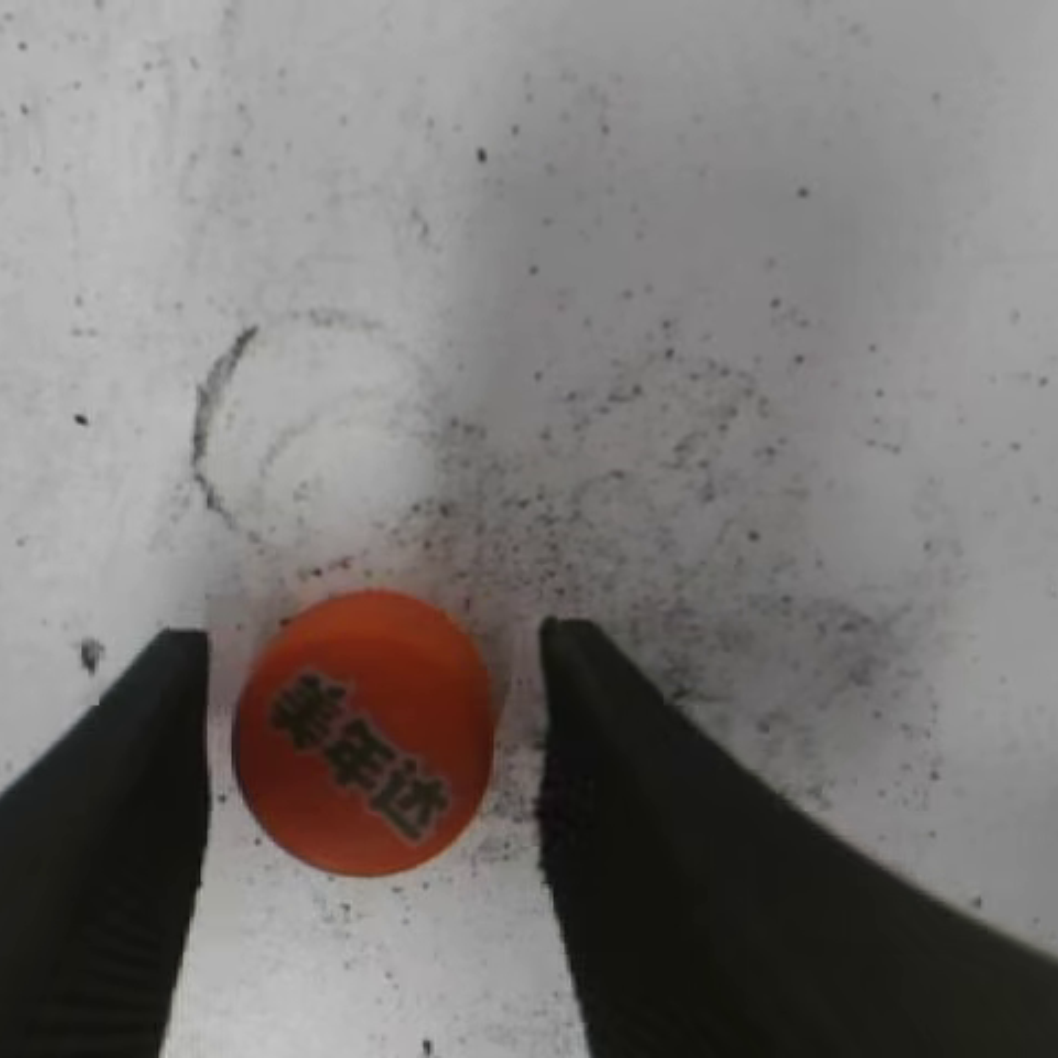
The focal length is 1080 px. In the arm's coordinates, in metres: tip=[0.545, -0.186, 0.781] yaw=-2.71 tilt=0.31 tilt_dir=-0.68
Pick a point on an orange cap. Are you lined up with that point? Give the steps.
Orange cap: at (362, 735)
Spot straight below the gripper: (375, 714)
Gap right in the picture ~ -0.001 m
Gap up in the picture ~ 0.000 m
Picture right, in the arm's axes = (cos(yaw), sin(yaw)) = (cos(-2.71), sin(-2.71)) = (-0.908, -0.418)
Picture up, in the arm's axes = (-sin(yaw), cos(yaw)) = (0.418, -0.908)
Move = gap right * picture right + gap up * picture up = -0.001 * (-0.908, -0.418) + 0.000 * (0.418, -0.908) = (0.001, 0.000) m
Target = tip + move = (0.545, -0.186) + (0.001, 0.000) = (0.546, -0.186) m
Length of the move = sqrt(0.001**2 + 0.000**2) = 0.001 m
Lined up (within 0.02 m)? 0.001 < 0.02, so yes
